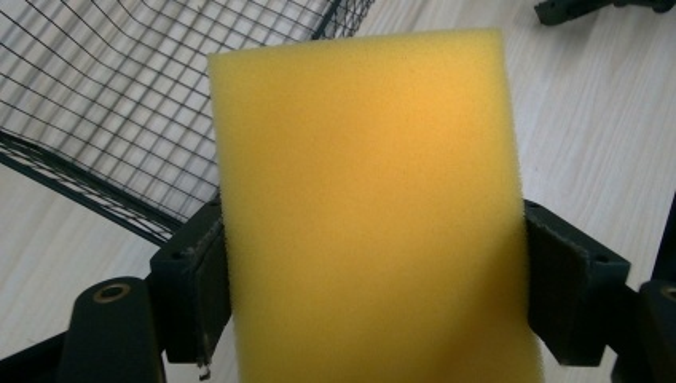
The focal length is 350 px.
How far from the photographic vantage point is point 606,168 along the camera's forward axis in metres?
0.240

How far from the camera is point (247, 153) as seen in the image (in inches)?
2.83

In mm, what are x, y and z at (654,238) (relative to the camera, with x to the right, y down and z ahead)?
(216, 32, 233)

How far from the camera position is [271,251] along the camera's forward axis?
0.240 ft

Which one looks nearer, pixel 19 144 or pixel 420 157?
pixel 420 157

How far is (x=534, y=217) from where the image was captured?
8.0cm

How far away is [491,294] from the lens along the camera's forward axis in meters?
0.077

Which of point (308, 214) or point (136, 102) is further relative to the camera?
point (136, 102)

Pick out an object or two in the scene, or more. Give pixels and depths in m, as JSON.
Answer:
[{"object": "basket", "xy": [120, 96], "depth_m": 0.233}, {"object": "sponge", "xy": [370, 209], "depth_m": 0.072}]

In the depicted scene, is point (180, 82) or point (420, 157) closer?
point (420, 157)

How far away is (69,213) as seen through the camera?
0.711ft

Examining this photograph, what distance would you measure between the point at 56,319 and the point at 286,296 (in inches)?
8.33

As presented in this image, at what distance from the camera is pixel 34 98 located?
0.229m

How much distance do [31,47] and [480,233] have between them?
31.0cm

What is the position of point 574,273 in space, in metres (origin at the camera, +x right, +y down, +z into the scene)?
(0.047, 0.016, 0.067)

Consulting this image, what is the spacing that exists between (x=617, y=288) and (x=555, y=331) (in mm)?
15

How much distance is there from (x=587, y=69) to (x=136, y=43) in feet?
1.072

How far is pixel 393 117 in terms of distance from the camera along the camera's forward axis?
0.231 feet
